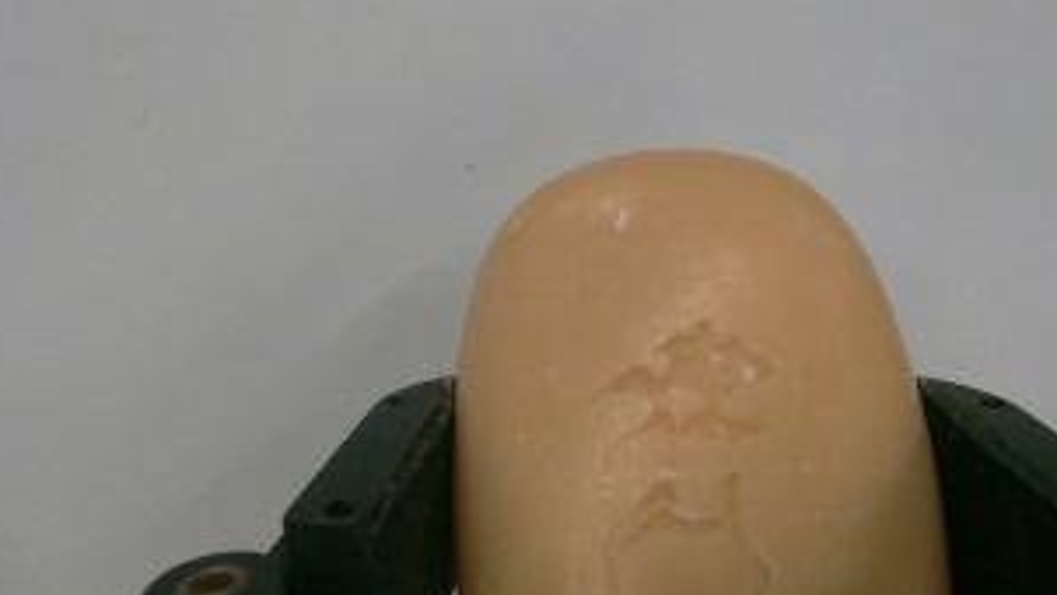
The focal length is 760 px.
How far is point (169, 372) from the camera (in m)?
0.15
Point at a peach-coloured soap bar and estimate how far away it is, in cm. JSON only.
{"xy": [705, 589], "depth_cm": 7.2}
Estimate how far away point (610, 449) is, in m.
0.08
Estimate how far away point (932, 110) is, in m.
0.18
